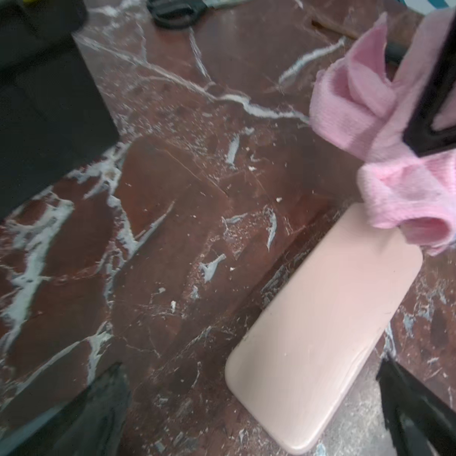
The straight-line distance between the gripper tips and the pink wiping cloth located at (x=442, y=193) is 4.5 in.
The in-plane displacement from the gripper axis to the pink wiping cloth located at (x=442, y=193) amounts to 3.6 in right and 1.8 in up.
